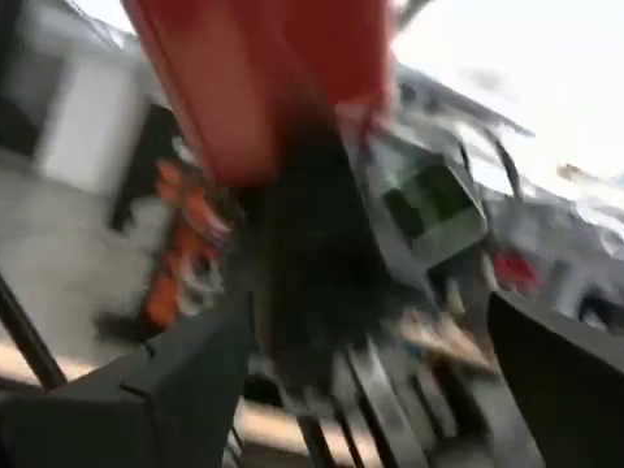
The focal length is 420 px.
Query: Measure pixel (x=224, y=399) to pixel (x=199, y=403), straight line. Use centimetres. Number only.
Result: 1.3
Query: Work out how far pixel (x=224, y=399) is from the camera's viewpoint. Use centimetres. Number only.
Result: 8.7
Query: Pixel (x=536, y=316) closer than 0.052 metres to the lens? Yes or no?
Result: no
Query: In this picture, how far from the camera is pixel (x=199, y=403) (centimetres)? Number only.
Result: 7.5
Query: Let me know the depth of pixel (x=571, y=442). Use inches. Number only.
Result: 2.9
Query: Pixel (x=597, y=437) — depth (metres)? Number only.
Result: 0.066
